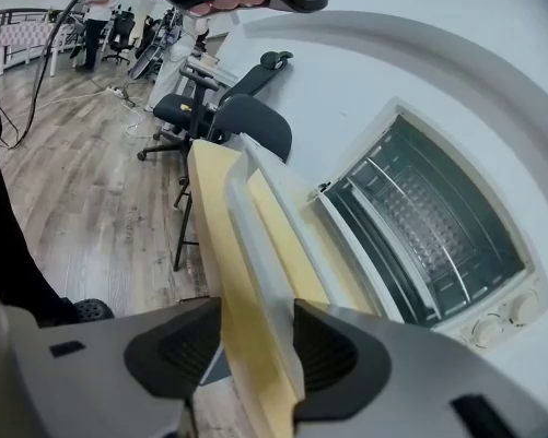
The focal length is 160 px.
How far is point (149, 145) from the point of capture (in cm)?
109.0

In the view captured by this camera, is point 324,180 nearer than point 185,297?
Yes

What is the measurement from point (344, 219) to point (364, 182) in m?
0.124

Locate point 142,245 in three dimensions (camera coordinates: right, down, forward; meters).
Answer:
(-0.659, 0.135, 0.682)

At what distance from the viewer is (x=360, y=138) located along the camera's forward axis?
0.283 meters

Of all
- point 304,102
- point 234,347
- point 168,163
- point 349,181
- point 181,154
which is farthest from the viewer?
point 181,154

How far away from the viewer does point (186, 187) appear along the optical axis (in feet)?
3.109

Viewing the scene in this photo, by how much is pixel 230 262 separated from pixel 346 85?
3.179 feet

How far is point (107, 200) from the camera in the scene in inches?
26.02

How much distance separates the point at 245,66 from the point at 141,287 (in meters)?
2.118

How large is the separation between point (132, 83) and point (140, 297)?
3.021 metres

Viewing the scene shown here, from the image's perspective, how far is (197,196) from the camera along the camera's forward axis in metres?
0.187

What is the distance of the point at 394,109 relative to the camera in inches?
9.17

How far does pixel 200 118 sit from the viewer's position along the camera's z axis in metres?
0.873

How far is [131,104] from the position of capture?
1.256 meters

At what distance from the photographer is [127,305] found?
49.8cm

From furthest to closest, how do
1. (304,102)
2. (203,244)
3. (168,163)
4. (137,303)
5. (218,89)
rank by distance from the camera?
(168,163) → (304,102) → (218,89) → (137,303) → (203,244)

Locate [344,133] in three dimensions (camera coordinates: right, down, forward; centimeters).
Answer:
(32.4, -38.5, 68.7)

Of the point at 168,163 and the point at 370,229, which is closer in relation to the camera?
the point at 370,229

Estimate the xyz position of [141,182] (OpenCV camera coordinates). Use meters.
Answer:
(-0.852, -0.238, 0.865)

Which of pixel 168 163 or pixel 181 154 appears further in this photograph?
pixel 181 154

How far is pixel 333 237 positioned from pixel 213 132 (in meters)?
0.608

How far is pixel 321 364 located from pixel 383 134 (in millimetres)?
350
